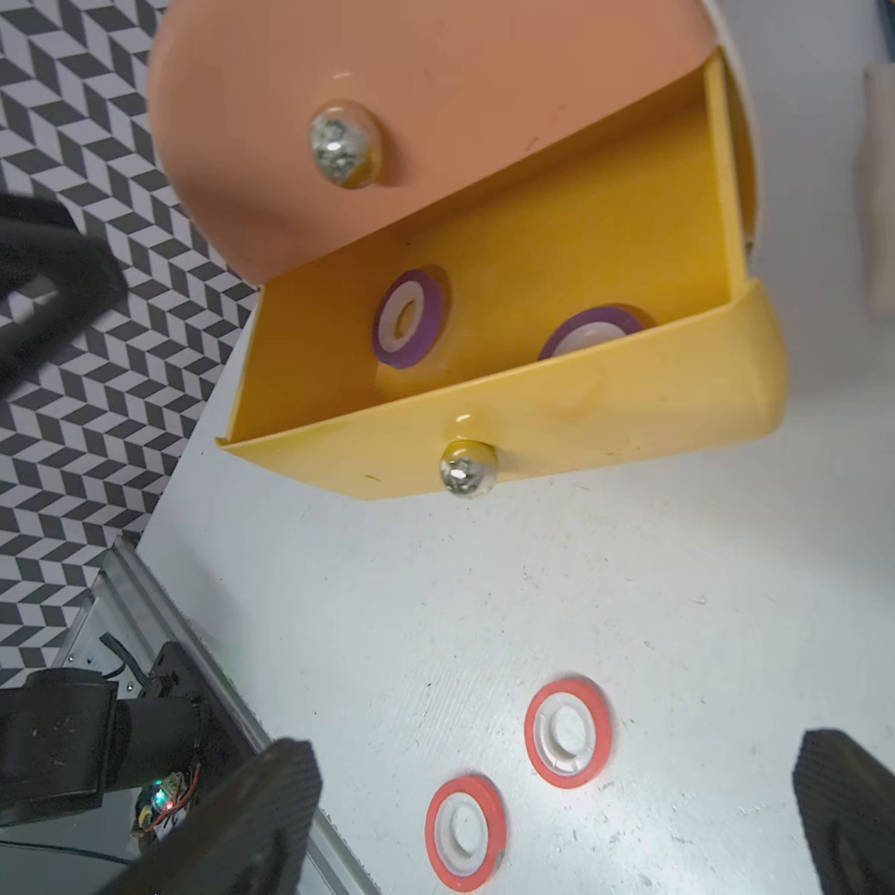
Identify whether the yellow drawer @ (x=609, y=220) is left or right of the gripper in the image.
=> right
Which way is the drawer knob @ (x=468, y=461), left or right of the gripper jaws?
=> left
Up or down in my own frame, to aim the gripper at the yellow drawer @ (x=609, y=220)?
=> up
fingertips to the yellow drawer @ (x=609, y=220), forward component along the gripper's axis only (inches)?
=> roughly 7.9 in
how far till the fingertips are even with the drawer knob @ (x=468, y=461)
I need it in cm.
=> roughly 10.4 cm
